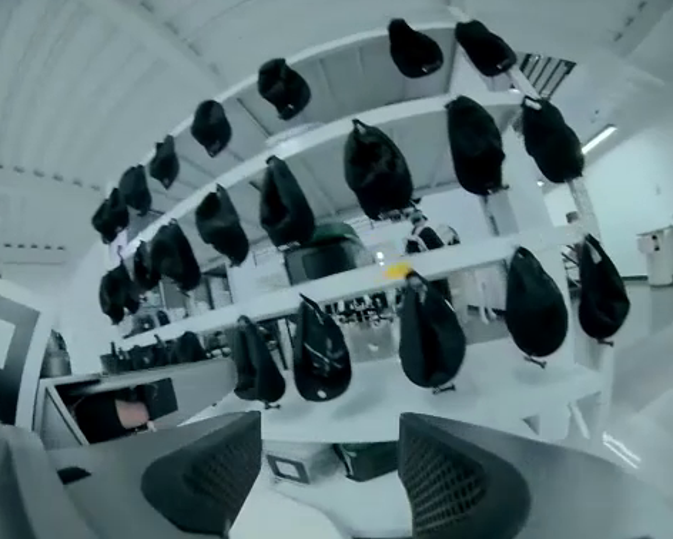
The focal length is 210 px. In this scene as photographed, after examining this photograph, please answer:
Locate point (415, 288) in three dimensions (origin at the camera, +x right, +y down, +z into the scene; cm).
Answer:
(17.3, 3.9, 45.5)

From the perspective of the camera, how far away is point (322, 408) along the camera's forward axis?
601mm

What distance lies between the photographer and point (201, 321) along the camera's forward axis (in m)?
0.620

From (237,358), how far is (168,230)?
0.489 metres

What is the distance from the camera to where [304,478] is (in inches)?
26.07

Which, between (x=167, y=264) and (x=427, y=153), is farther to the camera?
(x=427, y=153)

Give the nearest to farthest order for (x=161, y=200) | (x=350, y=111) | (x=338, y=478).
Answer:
1. (x=338, y=478)
2. (x=350, y=111)
3. (x=161, y=200)

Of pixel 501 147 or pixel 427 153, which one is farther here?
pixel 427 153

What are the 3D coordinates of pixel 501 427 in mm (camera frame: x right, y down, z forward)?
(427, 379, 378)

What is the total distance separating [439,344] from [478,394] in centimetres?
28.3

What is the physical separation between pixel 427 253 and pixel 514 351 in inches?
25.49

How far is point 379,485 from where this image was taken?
0.612 metres

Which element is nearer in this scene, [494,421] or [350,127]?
[494,421]

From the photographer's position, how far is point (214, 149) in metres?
0.655

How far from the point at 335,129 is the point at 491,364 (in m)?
0.926

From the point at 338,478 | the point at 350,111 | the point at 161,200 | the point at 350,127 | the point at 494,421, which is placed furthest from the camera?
the point at 161,200

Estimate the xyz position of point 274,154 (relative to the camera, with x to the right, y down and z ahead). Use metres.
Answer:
(-0.176, -0.338, 0.594)

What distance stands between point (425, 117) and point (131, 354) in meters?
1.383

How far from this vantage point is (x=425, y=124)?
0.577m

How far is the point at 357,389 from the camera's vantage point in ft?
2.301

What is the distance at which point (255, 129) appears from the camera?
3.054ft

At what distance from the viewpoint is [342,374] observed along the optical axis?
1.562 ft

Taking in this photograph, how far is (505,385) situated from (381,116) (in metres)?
0.836
